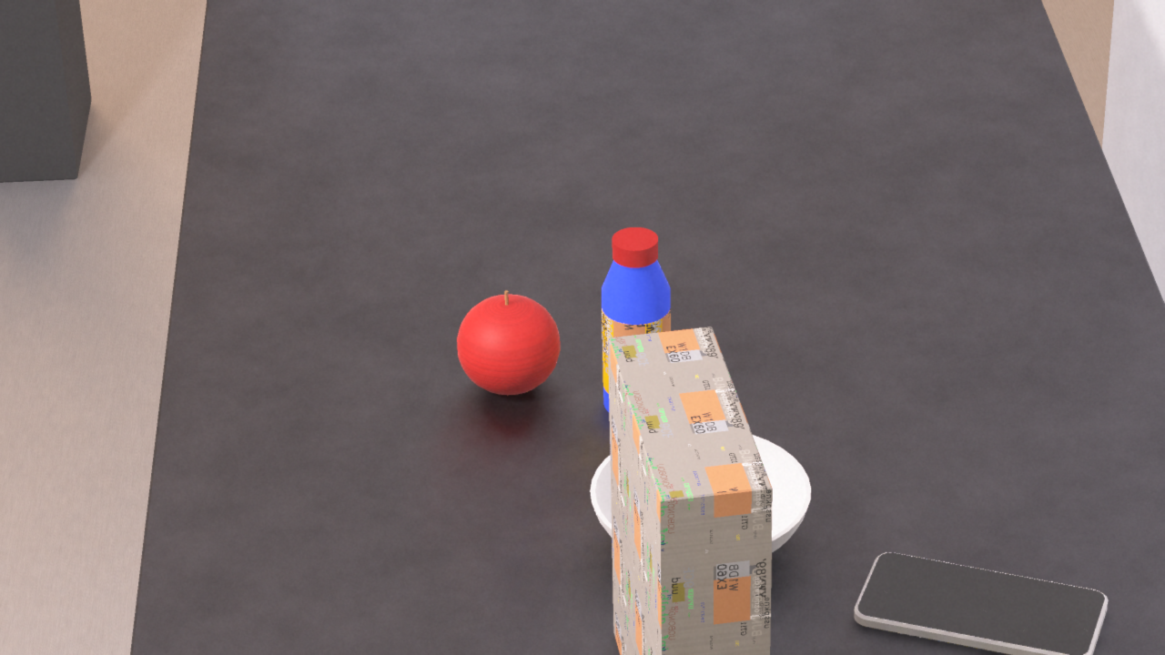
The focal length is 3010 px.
Pick the farther one: the phone at (979, 608) or the box at (685, 502).
=> The phone
camera to the spot at (744, 382) distance pls
Measure in feet.
=> Roughly 7 feet
Report the point-to-point distance between the phone at (979, 608) and the box at (685, 502). Measure in feet.
=> Roughly 1 foot
How far back from the lens is the spot at (742, 324) in feet?
=> Roughly 7 feet
Report the depth value at the spot at (622, 494). Measure in feet.
=> Roughly 6 feet
Next, the distance between the spot at (653, 317) and the spot at (611, 43). Measure in feet.
=> Roughly 2 feet
What distance separates the spot at (646, 156) from the camera in feet?
=> Roughly 8 feet
